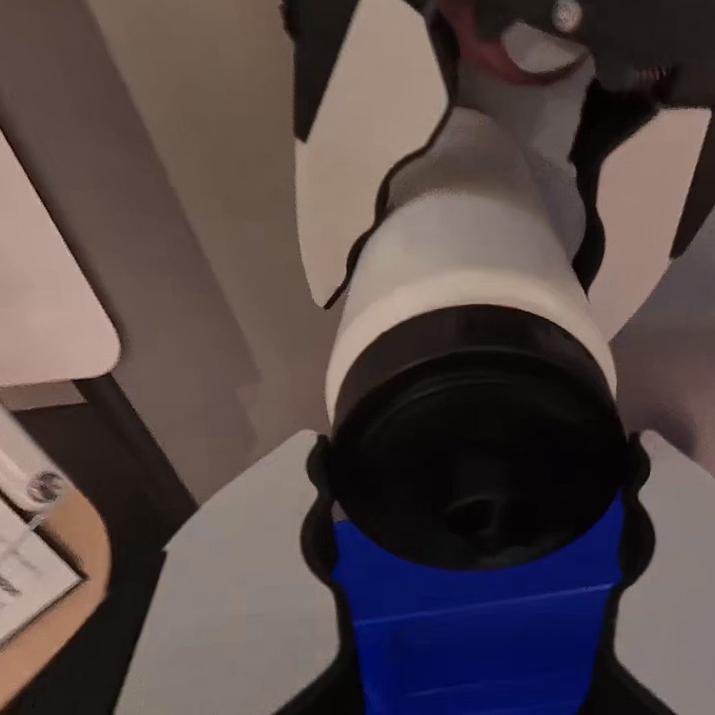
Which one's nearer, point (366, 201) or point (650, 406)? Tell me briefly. Comparing how far point (366, 201) and point (650, 406) are from the camera, the nearer is point (366, 201).
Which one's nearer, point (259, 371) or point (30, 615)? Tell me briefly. Comparing how far point (259, 371) and point (30, 615) are from the camera, the nearer is point (30, 615).
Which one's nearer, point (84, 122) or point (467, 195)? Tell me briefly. Comparing how far point (84, 122) and point (467, 195) are from the camera, the nearer is point (467, 195).
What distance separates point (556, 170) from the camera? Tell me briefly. The distance from the camera to point (556, 170) is 279 millimeters.
